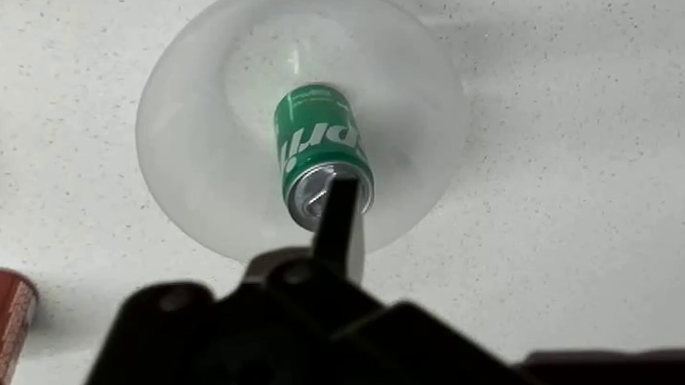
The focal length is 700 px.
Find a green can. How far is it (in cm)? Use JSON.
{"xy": [321, 153], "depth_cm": 43.3}
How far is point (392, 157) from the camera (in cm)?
52.3
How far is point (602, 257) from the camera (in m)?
0.657
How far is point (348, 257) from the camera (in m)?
0.129
